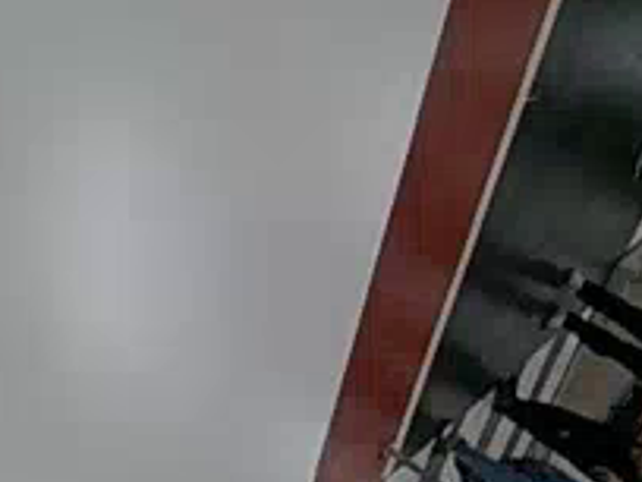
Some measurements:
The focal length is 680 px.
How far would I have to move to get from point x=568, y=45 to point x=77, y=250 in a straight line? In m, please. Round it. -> Approx. 3.17 metres
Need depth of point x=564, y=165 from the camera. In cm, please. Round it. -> Approx. 391 centimetres
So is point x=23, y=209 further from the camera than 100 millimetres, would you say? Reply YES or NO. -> YES
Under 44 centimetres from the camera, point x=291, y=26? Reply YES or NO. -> YES
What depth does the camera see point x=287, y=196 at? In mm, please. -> Approx. 406 millimetres
